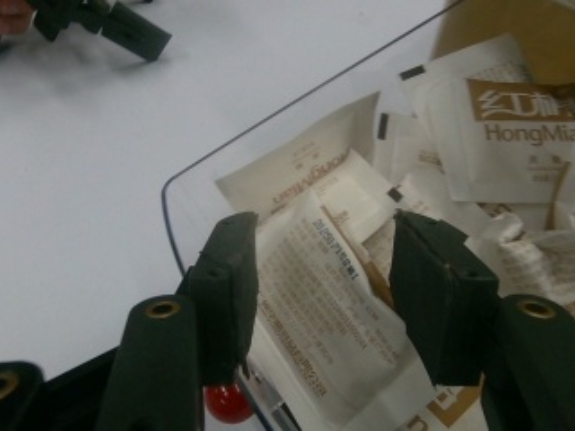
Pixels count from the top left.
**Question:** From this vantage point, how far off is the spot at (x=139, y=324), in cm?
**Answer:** ~6.5 centimetres.

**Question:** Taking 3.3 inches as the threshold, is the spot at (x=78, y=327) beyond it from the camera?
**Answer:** Yes.

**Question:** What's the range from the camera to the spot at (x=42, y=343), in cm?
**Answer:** ~15.6 centimetres.

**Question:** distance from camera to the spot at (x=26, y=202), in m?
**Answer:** ~0.199 metres.

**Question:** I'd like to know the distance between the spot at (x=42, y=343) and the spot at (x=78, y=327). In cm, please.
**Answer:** ~1.4 centimetres.

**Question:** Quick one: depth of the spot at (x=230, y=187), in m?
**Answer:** ~0.137 metres.

